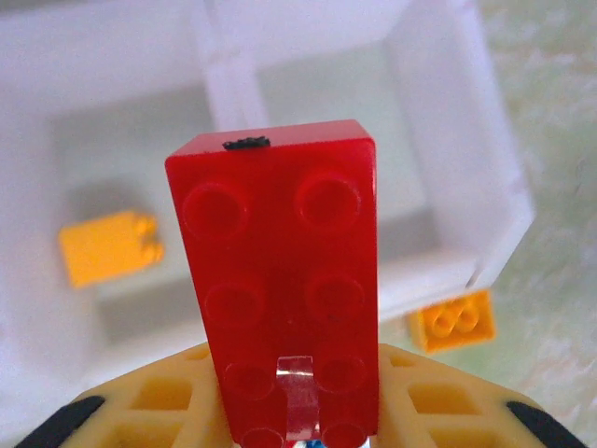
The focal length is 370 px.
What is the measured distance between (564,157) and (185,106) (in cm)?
26.5

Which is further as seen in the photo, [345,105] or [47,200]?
[345,105]

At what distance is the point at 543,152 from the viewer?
258 mm

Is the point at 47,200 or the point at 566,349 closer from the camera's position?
the point at 47,200

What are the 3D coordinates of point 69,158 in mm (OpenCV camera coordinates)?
(-139, -40, 220)

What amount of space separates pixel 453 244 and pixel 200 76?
188mm

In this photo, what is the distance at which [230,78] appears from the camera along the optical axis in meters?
0.158

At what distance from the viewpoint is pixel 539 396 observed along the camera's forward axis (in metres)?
0.252

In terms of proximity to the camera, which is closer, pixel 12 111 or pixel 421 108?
pixel 12 111

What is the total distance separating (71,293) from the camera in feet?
0.632

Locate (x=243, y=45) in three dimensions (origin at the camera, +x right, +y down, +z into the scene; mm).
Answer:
(-24, -78, 159)

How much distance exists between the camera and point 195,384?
0.226 feet

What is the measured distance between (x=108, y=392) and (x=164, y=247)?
0.169m

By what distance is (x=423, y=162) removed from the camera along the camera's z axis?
24.2 centimetres

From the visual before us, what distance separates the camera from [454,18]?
17.4cm

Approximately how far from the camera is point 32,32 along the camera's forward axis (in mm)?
149

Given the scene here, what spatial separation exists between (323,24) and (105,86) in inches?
4.96
